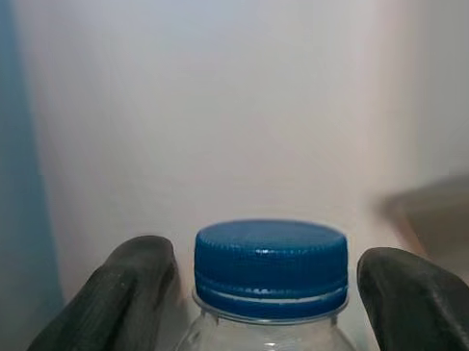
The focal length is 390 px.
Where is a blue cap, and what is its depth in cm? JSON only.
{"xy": [273, 269], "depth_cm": 7.6}
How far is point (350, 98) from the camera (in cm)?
12.1
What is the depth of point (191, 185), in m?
0.116
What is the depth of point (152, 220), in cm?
11.3
